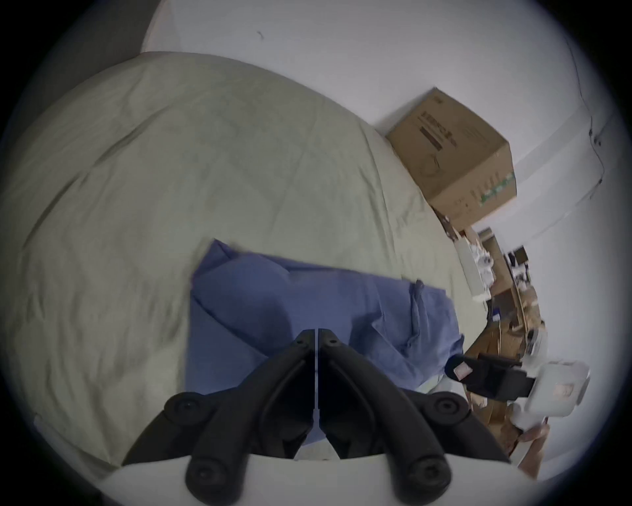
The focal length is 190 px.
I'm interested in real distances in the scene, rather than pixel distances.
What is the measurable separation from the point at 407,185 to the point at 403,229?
0.298m

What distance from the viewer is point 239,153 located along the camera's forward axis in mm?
211

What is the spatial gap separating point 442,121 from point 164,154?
1.130 meters

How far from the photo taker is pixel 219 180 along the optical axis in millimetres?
177

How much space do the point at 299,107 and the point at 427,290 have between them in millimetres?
534

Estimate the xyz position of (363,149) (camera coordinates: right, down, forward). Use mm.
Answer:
(135, -303, 477)

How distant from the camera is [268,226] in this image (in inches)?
7.36

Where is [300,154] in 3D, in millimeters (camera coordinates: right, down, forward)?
(-26, -164, 283)

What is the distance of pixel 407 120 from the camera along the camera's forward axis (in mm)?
866

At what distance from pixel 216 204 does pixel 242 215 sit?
3.0 centimetres

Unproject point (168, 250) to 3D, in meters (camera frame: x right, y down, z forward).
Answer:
(-0.123, -0.003, 0.125)

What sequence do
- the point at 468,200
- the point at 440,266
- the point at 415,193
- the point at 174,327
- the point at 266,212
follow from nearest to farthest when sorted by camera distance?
the point at 174,327 → the point at 266,212 → the point at 440,266 → the point at 415,193 → the point at 468,200

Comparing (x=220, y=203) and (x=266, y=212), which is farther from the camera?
(x=266, y=212)

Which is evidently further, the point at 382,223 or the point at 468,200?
the point at 468,200

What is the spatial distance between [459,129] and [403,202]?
65.6cm

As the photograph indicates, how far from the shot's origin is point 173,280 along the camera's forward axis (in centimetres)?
12.0

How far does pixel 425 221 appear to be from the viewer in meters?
0.492

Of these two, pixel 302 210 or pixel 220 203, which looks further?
pixel 302 210

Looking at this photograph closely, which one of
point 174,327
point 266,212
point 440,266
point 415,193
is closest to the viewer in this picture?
point 174,327

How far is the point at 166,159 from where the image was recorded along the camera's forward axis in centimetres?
14.8

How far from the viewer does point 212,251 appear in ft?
0.481

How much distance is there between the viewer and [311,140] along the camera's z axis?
1.087 ft

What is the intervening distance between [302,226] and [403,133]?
1106 millimetres
